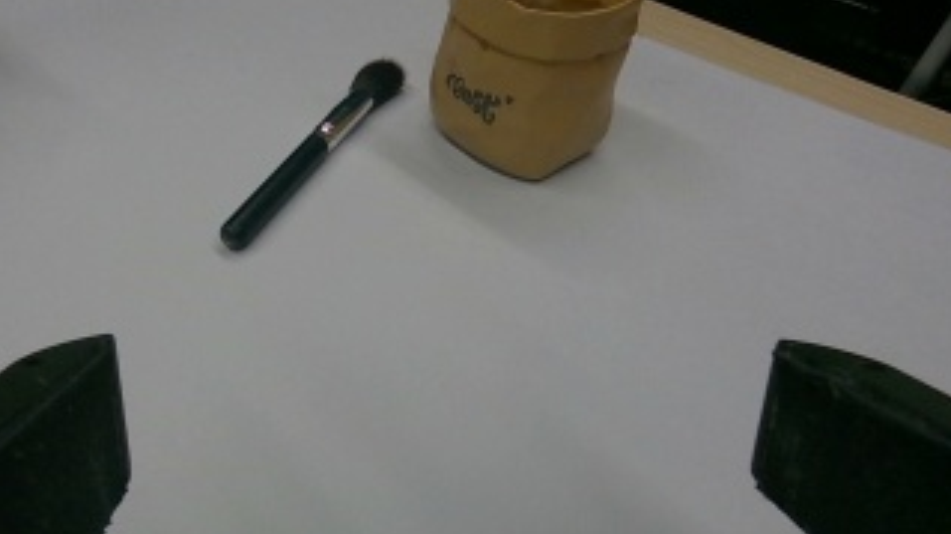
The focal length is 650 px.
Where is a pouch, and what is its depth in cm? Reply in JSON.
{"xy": [535, 61], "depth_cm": 25.2}
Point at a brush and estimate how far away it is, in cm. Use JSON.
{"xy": [308, 153], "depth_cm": 29.1}
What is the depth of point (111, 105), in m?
0.34
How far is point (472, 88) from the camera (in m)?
0.28
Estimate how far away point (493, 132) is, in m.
0.28
